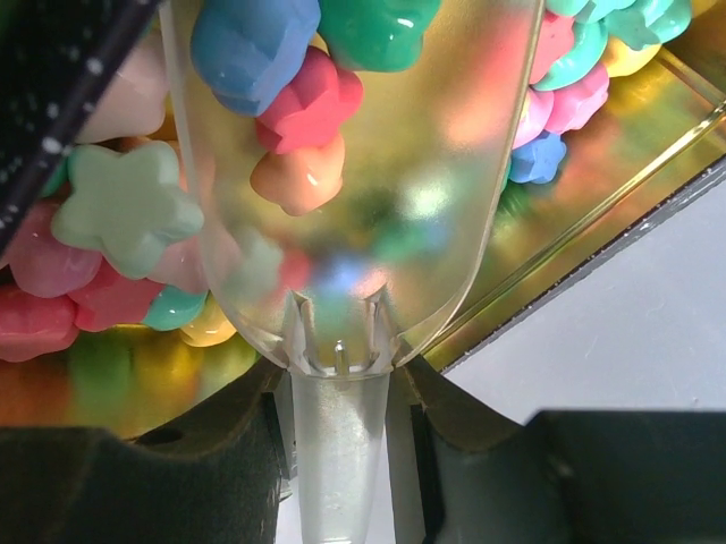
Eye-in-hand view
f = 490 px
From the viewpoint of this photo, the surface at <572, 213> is 0.18 m away.
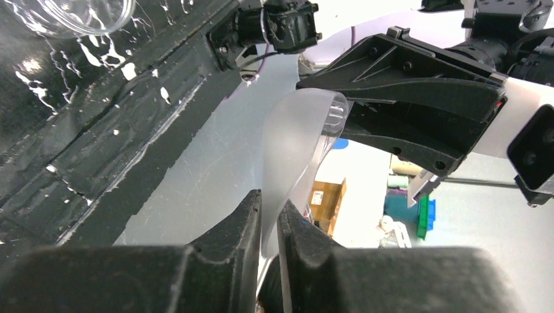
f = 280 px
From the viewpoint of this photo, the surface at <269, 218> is 0.12 m away.
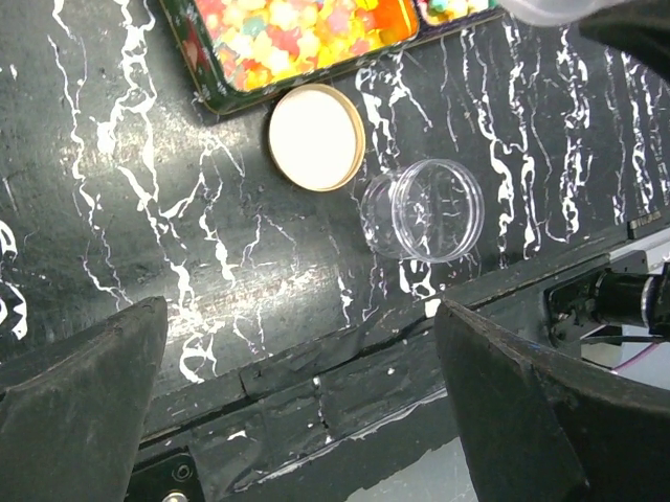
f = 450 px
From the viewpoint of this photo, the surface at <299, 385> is 0.38 m away.
